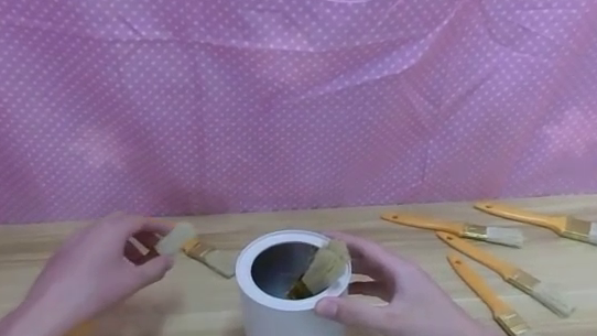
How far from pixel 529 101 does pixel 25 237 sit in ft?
2.176

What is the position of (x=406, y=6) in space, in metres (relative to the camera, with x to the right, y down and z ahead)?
(0.109, -0.180, 0.538)

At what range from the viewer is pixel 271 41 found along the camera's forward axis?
1.799 ft

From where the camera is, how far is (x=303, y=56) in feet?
1.843

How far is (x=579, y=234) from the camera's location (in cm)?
68.3

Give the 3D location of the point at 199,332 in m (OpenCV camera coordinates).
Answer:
(-0.107, 0.196, 0.566)

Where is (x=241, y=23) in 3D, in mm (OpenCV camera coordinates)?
(-58, -163, 539)

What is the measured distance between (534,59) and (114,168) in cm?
52.5

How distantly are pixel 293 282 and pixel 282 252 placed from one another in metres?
0.033

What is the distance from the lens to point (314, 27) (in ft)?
1.769

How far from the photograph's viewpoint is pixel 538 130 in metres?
0.686

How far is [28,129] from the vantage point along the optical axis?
0.615 m

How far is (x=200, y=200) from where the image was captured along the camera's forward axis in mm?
719

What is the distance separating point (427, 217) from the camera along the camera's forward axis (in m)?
0.719

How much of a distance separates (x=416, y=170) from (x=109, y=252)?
1.403 ft

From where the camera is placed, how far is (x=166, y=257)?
19.24 inches
